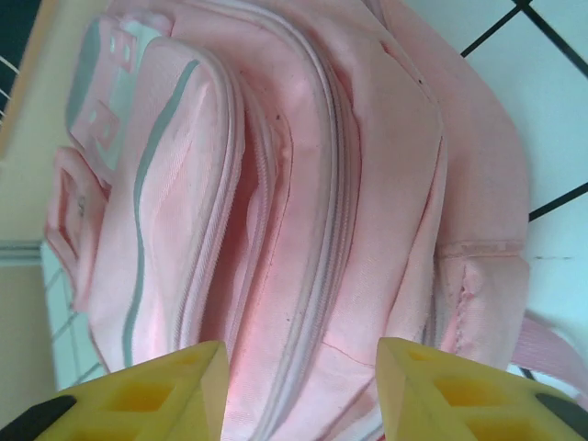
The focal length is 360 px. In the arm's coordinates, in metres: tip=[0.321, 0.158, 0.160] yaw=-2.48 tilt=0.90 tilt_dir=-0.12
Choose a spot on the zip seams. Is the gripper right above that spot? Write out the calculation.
Zip seams: at (322, 230)
Going straight down, the gripper lands at: (423, 322)
Offset right in the picture ~ -0.020 m
Offset up in the picture ~ 0.037 m
Picture right, in the arm's axes = (cos(yaw), sin(yaw)) = (cos(-2.48), sin(-2.48)) = (-0.789, -0.614)
Picture up, in the arm's axes = (-sin(yaw), cos(yaw)) = (0.614, -0.789)
Move = offset right * picture right + offset up * picture up = -0.020 * (-0.789, -0.614) + 0.037 * (0.614, -0.789) = (0.038, -0.017) m
Goal = tip + move = (0.321, 0.158) + (0.038, -0.017) = (0.359, 0.141) m
Length of the move = sqrt(0.038**2 + (-0.017)**2) = 0.042 m
Lined up (within 0.02 m)? 0.042 >= 0.02, so no
